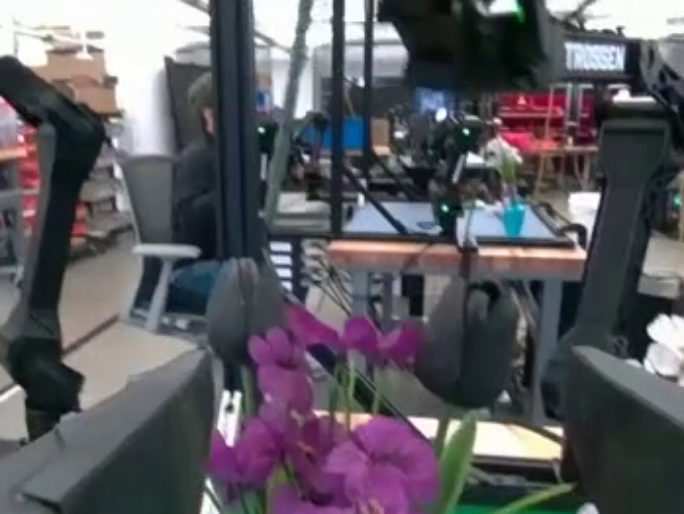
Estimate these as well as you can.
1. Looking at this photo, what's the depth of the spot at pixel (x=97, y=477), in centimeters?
6.3
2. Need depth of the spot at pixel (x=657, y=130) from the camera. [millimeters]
586
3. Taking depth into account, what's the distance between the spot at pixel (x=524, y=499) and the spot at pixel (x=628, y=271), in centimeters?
24.9
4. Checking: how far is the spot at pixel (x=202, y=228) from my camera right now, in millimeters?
2415
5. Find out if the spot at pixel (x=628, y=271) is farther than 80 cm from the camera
No.
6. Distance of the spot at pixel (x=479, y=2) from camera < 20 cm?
No.
